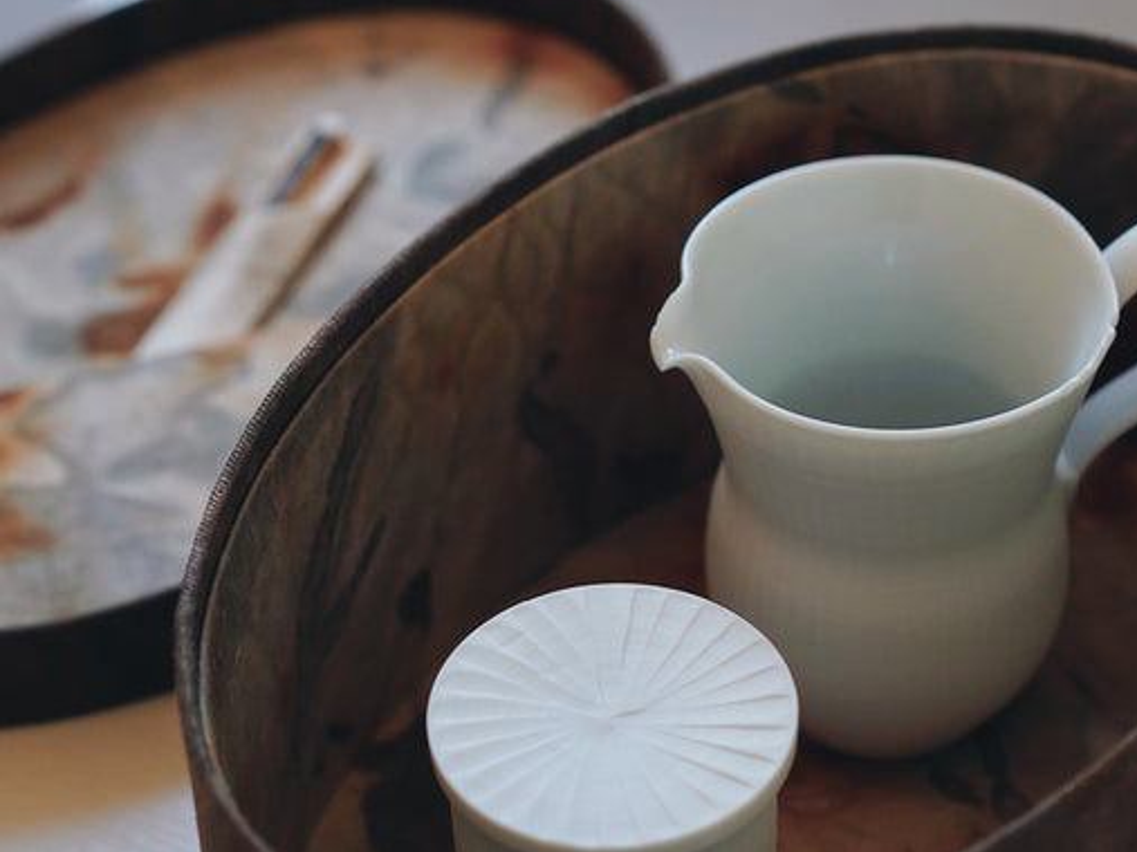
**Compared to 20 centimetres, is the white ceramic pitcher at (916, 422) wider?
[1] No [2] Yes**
[1]

